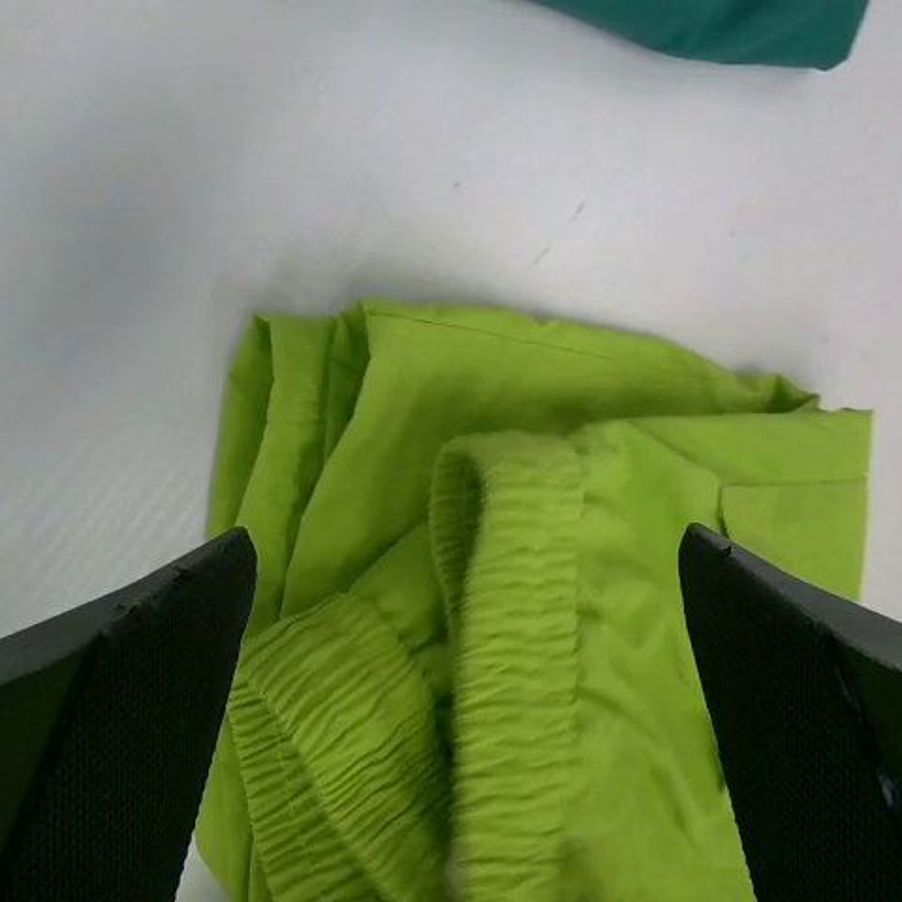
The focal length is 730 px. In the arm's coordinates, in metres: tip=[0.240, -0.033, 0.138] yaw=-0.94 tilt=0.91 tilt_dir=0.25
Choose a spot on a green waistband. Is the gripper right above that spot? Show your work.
Green waistband: pixel (466, 735)
Spot straight below the gripper: (319, 493)
Error right in the picture ≈ 0.022 m
Error up in the picture ≈ -0.061 m
Picture right, in the arm's axes = (cos(yaw), sin(yaw)) = (cos(-0.94), sin(-0.94)) = (0.590, -0.808)
Picture up, in the arm's axes = (-sin(yaw), cos(yaw)) = (0.808, 0.590)
Move = error right · picture right + error up · picture up = 0.022 · (0.590, -0.808) + (-0.061) · (0.808, 0.590) = (-0.036, -0.054) m
Goal = tip + move = (0.240, -0.033) + (-0.036, -0.054) = (0.204, -0.087) m
Length of the move = √((-0.036)² + (-0.054)²) = 0.065 m
Lined up (within 0.02 m)? 0.065 ≥ 0.02, so no
